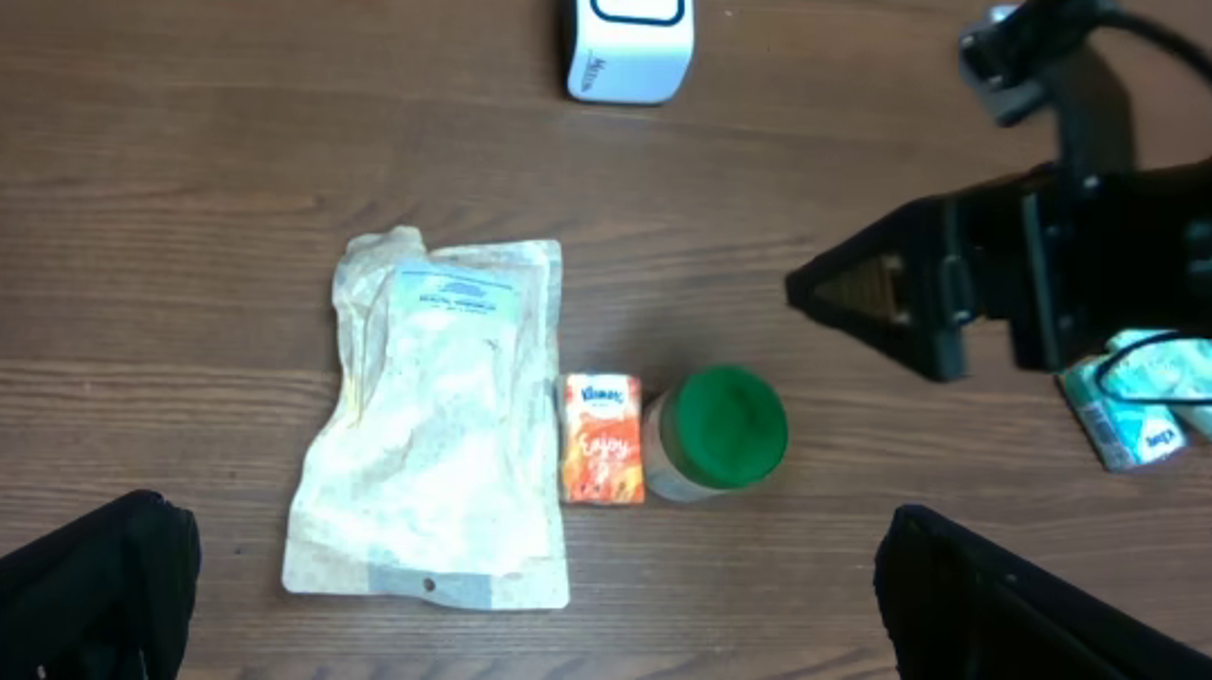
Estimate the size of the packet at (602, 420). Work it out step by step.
Real size: about 7.5 cm
Opposite edges: (602, 375), (602, 503)
Size in the image = 503 - 375 = 128 px
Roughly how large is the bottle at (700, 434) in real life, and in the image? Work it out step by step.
Real size: about 8.2 cm
Opposite edges: (643, 450), (784, 413)
Size in the image = sqrt((784 - 643)^2 + (450 - 413)^2) = 146 px
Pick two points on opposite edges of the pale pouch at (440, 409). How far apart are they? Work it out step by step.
Real size: about 21.1 cm
Opposite edges: (423, 597), (456, 248)
Size in the image = sqrt((456 - 423)^2 + (597 - 248)^2) = 351 px
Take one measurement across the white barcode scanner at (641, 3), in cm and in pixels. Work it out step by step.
Real size: about 9.3 cm
Opposite edges: (564, 3), (692, 3)
Size in the image = 692 - 564 = 128 px
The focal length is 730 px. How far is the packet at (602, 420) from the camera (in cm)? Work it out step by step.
Depth = focal length * real size / size in the image = 730 * 7.5 / 128 = 42.8 cm
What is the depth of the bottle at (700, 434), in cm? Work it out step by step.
Depth = focal length * real size / size in the image = 730 * 8.2 / 146 = 41.0 cm
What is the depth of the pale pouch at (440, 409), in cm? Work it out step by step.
Depth = focal length * real size / size in the image = 730 * 21.1 / 351 = 43.9 cm
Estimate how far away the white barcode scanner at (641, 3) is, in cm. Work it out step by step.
Depth = focal length * real size / size in the image = 730 * 9.3 / 128 = 53.0 cm
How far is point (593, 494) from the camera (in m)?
0.423
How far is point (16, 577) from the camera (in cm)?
6.9
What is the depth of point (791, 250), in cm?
55.1
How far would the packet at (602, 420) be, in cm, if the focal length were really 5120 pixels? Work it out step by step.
Depth = focal length * real size / size in the image = 5120 * 7.5 / 128 = 300.0 cm
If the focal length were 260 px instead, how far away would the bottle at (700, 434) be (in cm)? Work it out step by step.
Depth = focal length * real size / size in the image = 260 * 8.2 / 146 = 14.6 cm
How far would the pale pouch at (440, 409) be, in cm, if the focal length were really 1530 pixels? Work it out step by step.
Depth = focal length * real size / size in the image = 1530 * 21.1 / 351 = 92.0 cm
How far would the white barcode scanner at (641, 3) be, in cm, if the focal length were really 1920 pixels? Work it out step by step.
Depth = focal length * real size / size in the image = 1920 * 9.3 / 128 = 139.5 cm
